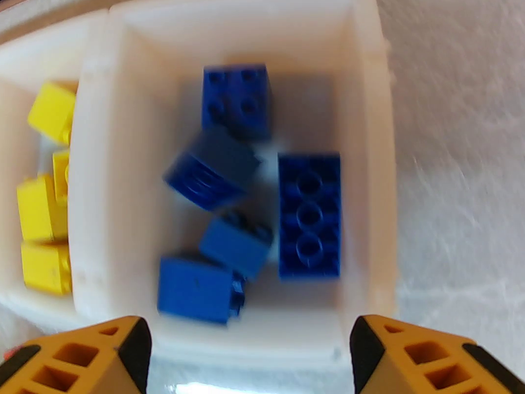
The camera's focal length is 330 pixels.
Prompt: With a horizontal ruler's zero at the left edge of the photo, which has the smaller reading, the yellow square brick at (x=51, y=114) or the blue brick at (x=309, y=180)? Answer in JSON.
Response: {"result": "the yellow square brick"}

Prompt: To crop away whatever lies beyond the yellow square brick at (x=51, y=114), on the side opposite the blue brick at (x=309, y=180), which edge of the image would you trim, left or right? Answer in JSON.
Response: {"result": "left"}

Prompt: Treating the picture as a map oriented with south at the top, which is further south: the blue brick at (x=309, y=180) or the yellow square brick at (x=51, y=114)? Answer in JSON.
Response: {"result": "the yellow square brick"}

